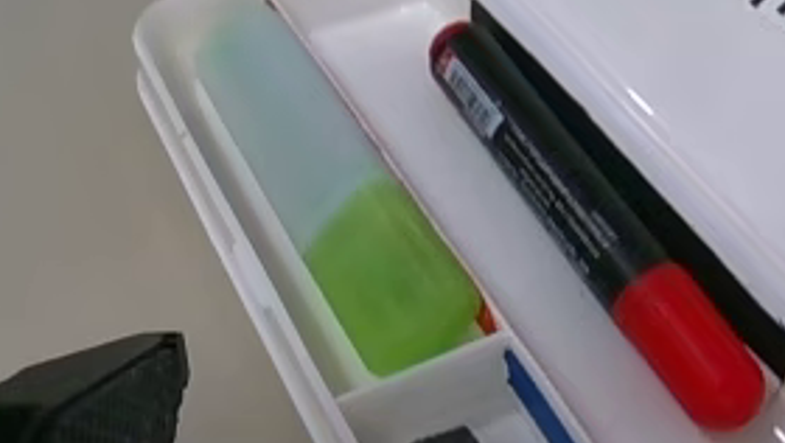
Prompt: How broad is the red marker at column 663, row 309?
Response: Around 1.7 centimeters

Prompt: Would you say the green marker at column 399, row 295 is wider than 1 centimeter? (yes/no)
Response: Yes

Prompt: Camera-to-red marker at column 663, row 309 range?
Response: Around 22.8 centimeters

